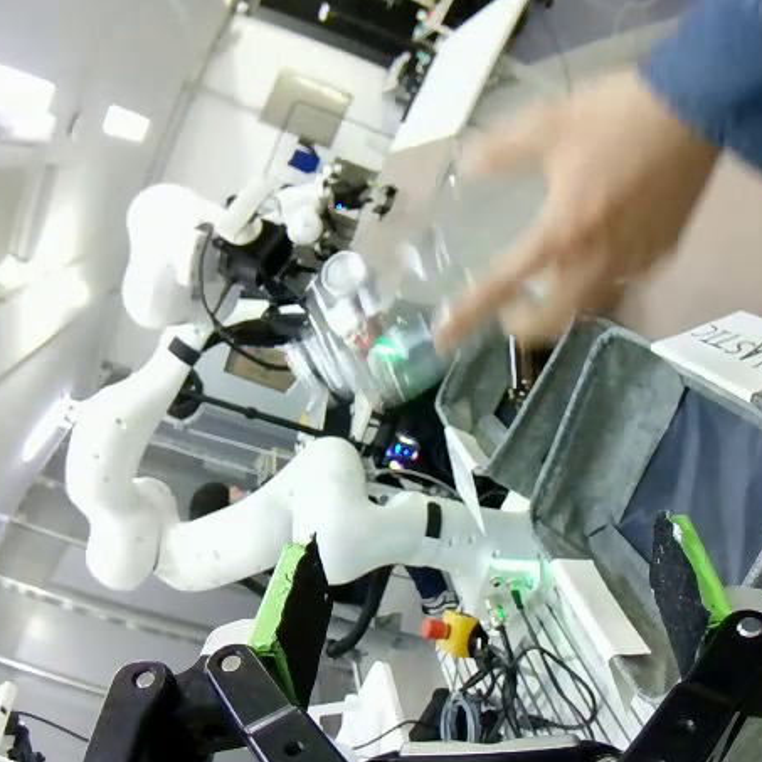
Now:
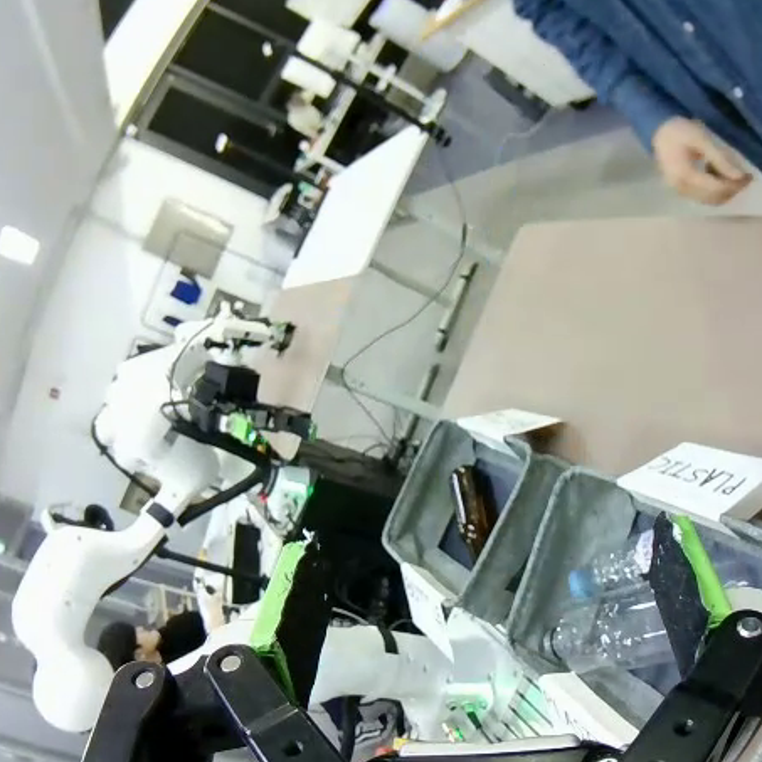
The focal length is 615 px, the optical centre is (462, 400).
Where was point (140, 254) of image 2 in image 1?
[257, 126]
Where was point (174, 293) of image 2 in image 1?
[292, 162]
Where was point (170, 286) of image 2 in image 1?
[288, 156]
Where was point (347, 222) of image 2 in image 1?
[449, 85]
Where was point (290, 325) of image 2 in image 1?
[391, 188]
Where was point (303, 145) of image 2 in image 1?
[420, 15]
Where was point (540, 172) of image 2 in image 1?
[660, 41]
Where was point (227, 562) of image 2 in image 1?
[319, 425]
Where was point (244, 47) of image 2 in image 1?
out of view
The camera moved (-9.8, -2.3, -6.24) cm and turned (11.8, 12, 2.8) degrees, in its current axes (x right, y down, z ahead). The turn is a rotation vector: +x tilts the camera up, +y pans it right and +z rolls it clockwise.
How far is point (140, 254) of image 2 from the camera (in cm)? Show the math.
Match in image 1: (257, 126)
Lens distortion: too large to triangulate
Depth ≈ 506.1 cm
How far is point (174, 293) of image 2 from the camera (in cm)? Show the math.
Match in image 1: (292, 162)
Lens distortion: too large to triangulate
Depth ≈ 524.7 cm
